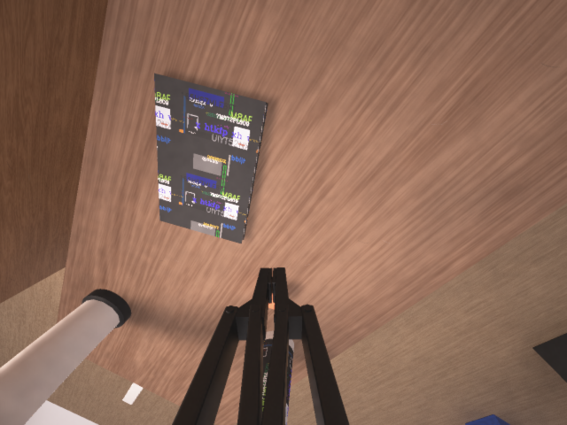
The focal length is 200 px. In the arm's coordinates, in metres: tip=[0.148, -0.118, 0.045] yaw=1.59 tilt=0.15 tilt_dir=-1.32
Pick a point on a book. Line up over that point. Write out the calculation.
Book: pixel (206, 156)
Spot straight below the gripper: (289, 216)
Gap right in the picture ≈ -0.100 m
Gap up in the picture ≈ 0.081 m
Picture right, in the arm's axes = (cos(yaw), sin(yaw)) = (cos(1.59), sin(1.59)) = (-0.019, 1.000)
Picture up, in the arm's axes = (-sin(yaw), cos(yaw)) = (-1.000, -0.019)
Move = gap right × picture right + gap up × picture up = -0.100 × (-0.019, 1.000) + 0.081 × (-1.000, -0.019) = (-0.079, -0.102) m
Goal = tip + move = (0.148, -0.118) + (-0.079, -0.102) = (0.069, -0.220) m
Length of the move = √((-0.079)² + (-0.102)²) = 0.129 m
Lined up already (within 0.02 m)? 0.129 ≥ 0.02, so no
